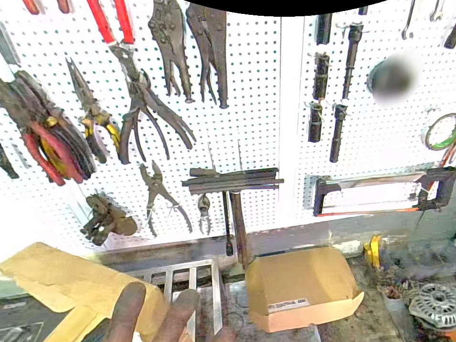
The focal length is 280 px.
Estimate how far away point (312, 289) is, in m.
0.872
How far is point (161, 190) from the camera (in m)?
0.686
